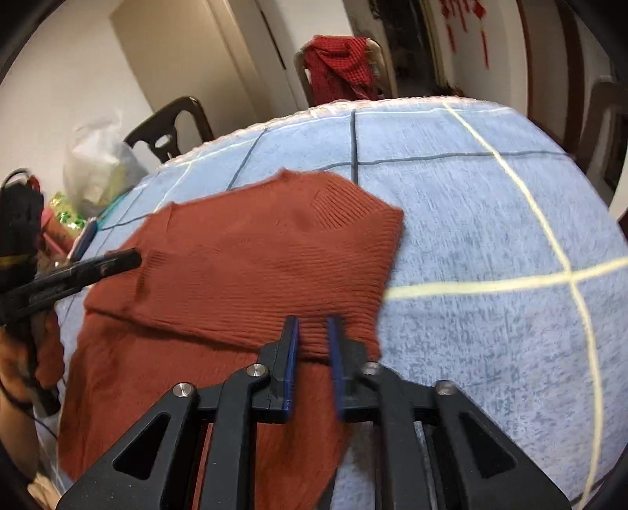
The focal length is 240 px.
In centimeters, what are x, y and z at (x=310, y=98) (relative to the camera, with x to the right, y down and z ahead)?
(-1.0, -73.1, 89.6)

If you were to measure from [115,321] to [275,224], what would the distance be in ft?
0.643

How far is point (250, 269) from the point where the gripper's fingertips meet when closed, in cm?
6.3

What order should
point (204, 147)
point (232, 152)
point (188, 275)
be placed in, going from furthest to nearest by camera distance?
point (204, 147), point (232, 152), point (188, 275)

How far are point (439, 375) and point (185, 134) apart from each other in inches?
37.18

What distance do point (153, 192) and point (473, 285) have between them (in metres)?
0.538

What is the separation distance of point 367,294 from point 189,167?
44.7 centimetres

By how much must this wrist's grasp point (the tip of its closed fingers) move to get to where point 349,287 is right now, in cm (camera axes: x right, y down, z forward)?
(1.9, -2.3, 0.1)

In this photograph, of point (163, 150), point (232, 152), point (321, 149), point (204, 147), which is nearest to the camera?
point (321, 149)

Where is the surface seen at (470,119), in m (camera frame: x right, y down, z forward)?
(0.225, -0.204, 0.243)

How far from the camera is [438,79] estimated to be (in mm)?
2187

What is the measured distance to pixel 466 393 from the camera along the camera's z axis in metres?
0.084

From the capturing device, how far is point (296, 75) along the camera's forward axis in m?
1.099

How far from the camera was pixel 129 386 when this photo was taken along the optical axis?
12.8cm

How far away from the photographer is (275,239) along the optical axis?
0.177 m

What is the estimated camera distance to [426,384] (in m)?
0.094

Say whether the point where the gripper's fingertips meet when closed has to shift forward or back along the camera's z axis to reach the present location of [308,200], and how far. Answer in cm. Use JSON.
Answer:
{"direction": "forward", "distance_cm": 7.2}

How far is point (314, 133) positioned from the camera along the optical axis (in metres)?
0.311

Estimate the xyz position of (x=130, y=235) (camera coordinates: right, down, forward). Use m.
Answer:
(-0.289, -0.042, 0.301)

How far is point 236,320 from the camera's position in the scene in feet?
0.452

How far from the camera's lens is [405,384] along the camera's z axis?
0.072 m

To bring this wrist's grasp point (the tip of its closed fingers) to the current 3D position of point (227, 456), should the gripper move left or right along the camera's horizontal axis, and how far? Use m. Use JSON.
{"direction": "left", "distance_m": 0.022}

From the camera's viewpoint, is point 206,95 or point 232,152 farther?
point 206,95

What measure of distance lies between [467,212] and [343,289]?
0.113 m

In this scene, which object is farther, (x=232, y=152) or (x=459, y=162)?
(x=232, y=152)

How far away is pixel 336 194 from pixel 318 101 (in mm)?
947

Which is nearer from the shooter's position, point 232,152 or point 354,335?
point 354,335
